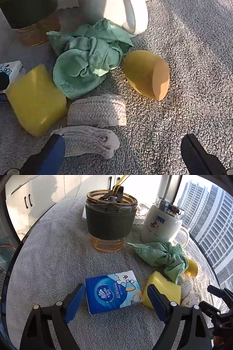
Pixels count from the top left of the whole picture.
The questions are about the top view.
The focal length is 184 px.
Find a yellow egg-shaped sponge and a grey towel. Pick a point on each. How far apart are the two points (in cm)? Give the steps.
Yellow egg-shaped sponge: pixel (147, 75), depth ~ 15.6 cm
Grey towel: pixel (226, 66), depth ~ 19.2 cm
Difference across the image ~ 10.4 cm
Depth difference = 19.2 - 15.6 = 3.6 cm
Straight-line distance = sqrt(difference across the image**2 + depth difference**2) = sqrt(10.4**2 + 3.6**2) = 11.0 cm
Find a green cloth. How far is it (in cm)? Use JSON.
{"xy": [89, 57], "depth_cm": 16.2}
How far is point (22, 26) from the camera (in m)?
0.227
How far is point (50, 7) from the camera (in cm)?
23.5
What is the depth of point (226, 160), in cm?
12.9
